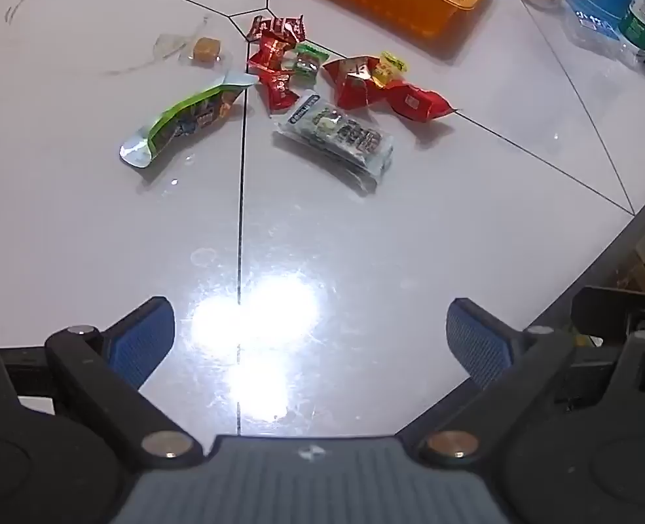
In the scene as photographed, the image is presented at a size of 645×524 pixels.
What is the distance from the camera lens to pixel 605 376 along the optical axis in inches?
3.34

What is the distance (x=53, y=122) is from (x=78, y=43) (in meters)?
0.102

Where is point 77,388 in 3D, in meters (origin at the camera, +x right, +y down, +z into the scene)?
(-0.042, 0.023, 0.076)

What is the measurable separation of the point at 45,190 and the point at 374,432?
274 millimetres

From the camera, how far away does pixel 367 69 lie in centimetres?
38.2

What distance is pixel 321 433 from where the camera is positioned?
0.910 ft

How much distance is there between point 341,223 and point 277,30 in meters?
0.205

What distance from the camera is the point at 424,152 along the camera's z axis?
0.398 m

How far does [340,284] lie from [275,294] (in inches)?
1.73

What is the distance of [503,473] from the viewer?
0.057m

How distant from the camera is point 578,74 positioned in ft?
1.726

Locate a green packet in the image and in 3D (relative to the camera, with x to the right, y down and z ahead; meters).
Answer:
[186,120], at (-0.097, -0.099, 0.329)

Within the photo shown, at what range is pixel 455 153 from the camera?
15.98 inches

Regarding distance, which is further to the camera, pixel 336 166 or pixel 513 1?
pixel 513 1

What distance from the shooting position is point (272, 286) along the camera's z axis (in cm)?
31.4

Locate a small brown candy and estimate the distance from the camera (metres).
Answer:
[204,50], 0.383 metres

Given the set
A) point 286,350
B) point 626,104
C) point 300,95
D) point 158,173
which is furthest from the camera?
point 626,104

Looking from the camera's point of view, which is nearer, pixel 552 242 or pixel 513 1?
pixel 552 242

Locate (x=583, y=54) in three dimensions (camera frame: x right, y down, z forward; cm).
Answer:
(36.4, -27.1, 55.7)

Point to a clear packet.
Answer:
[337,137]
